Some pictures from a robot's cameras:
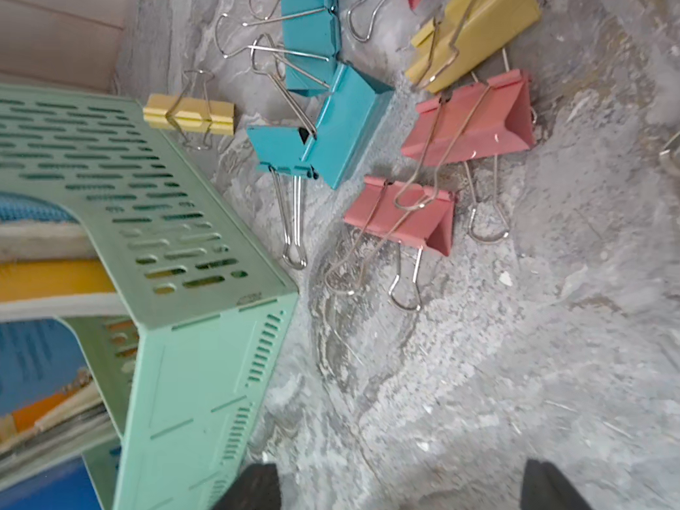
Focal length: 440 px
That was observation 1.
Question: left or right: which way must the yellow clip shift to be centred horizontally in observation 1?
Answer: Left

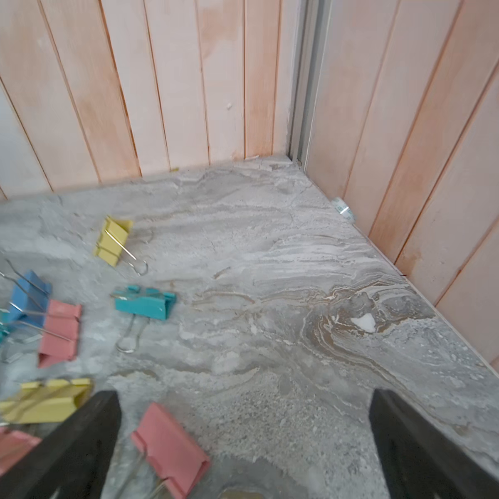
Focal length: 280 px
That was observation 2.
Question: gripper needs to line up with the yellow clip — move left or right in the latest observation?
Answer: Left

